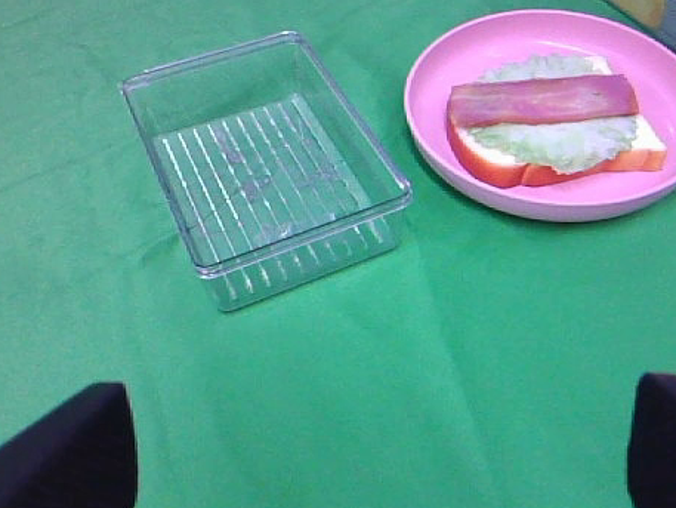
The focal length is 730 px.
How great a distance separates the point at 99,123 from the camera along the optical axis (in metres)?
0.56

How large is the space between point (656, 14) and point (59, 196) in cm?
47.7

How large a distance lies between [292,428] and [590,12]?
44.6cm

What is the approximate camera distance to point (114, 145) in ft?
1.77

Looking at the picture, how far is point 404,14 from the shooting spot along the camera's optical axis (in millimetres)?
629

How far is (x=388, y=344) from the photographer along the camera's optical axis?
0.42 meters

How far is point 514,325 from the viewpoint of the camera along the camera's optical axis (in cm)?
41.9

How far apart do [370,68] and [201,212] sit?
191mm

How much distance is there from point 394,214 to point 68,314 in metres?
0.20

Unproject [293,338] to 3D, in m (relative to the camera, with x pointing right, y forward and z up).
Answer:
(-0.025, 0.423, -0.049)

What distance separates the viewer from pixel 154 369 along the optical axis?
0.42 meters

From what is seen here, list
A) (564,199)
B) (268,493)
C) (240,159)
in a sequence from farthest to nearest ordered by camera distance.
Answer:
1. (240,159)
2. (564,199)
3. (268,493)

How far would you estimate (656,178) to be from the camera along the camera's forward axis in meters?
0.48

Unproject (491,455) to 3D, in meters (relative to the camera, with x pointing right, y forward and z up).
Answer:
(0.078, 0.371, -0.102)

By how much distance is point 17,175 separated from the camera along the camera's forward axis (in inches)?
20.69

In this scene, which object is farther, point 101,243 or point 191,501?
point 101,243

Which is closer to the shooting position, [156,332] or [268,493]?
[268,493]

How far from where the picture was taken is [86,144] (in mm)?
542

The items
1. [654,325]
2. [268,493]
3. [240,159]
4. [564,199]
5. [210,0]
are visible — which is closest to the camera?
[268,493]

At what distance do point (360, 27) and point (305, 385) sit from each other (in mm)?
344

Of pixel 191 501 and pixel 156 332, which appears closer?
pixel 191 501

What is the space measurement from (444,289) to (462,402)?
0.245ft

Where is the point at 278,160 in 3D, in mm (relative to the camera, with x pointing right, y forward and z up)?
(-42, 519, 66)
